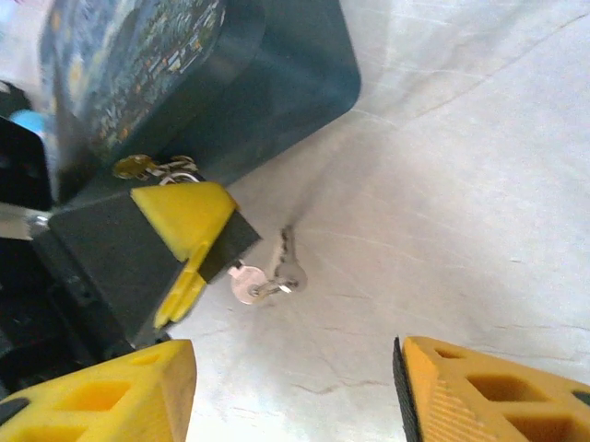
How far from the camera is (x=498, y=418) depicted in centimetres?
5.6

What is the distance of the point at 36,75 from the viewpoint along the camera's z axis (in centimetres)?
45.4

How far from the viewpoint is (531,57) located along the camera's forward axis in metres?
0.13

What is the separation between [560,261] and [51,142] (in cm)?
24.5

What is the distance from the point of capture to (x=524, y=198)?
13.0cm

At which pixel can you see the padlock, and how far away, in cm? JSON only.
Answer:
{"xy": [229, 242], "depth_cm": 15.9}

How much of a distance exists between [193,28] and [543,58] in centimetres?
12.0

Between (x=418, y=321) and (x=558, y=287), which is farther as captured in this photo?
(x=418, y=321)

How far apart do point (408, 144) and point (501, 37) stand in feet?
0.17

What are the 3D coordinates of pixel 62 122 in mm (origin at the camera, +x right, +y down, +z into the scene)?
(-119, -52, 188)

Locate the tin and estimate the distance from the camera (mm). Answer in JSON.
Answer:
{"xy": [138, 65], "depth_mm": 136}

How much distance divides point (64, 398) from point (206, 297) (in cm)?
17.9

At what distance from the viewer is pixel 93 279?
13.3 cm

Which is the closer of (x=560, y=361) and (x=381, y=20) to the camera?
(x=560, y=361)

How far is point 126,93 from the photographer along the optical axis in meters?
0.14

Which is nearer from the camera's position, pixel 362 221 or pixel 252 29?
pixel 252 29

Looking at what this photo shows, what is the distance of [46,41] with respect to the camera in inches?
8.42

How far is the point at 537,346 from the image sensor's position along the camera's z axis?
0.13 meters

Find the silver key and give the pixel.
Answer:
(247, 282)

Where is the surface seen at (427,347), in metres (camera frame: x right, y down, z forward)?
(0.031, 0.028, 0.081)
